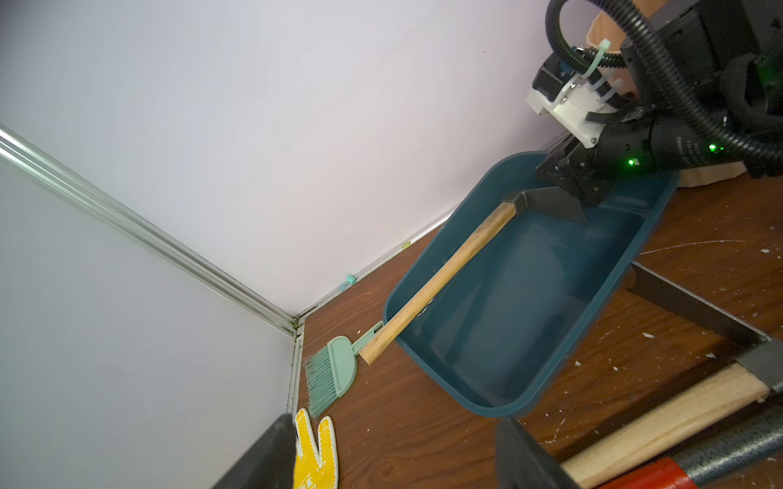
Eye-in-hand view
Operator: Tell the distance of the fingers tips to the blade near (550, 203).
A. 5.3 cm
B. 41.2 cm
C. 20.8 cm
D. 10.5 cm
Robot: B
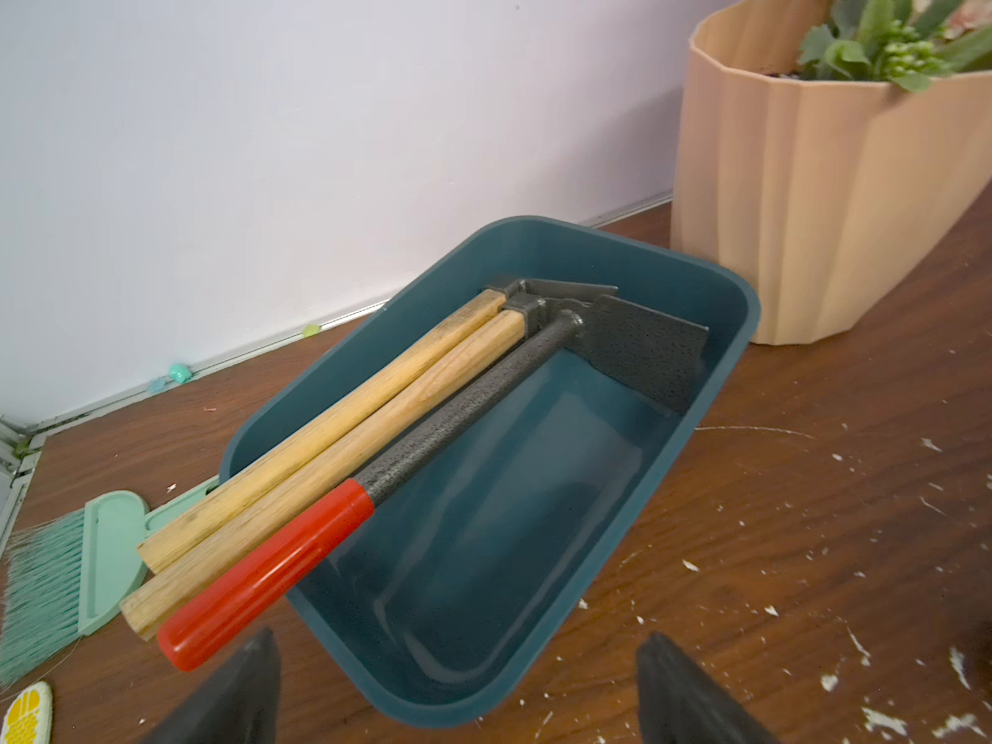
Operator: Tell the distance of the fingers tips to the red grip near (273, 573).
A. 7.9 cm
B. 27.5 cm
C. 4.2 cm
D. 14.7 cm
Robot: D
